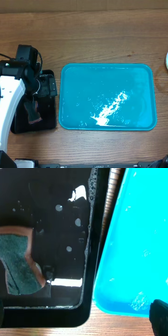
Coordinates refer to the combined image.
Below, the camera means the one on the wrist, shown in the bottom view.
Counting only the direction the gripper points, the soapy black tray near 67,224 is ahead of the jaw tips by 13.1 centimeters.
To center on the soapy black tray near 67,224, the arm must translate left.
Aiming the end effector at the soapy black tray near 67,224 requires, in the camera image, a move up.
